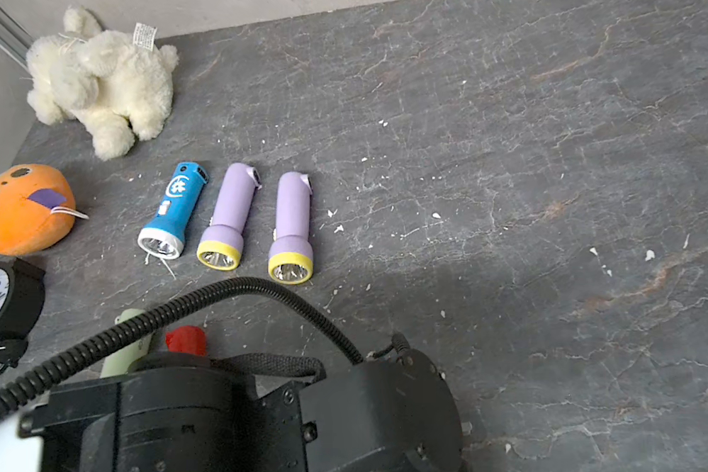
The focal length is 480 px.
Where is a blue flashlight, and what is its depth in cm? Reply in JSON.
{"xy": [164, 232], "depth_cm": 54.7}
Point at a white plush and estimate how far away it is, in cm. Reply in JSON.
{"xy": [102, 81], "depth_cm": 63.3}
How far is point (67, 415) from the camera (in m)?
0.180
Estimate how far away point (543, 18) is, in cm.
58.7
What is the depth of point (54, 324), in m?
0.586
